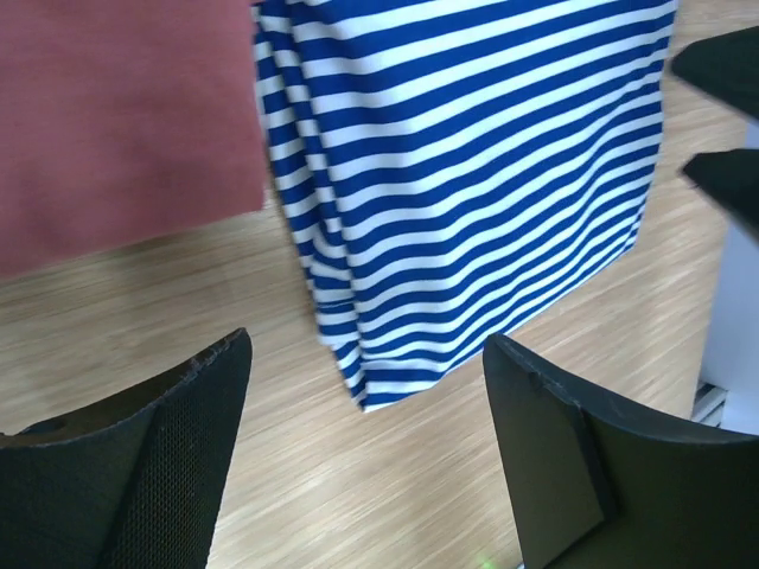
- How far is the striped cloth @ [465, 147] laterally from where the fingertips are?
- Right 3.3 cm
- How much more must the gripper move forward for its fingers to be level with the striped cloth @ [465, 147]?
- 5.8 cm
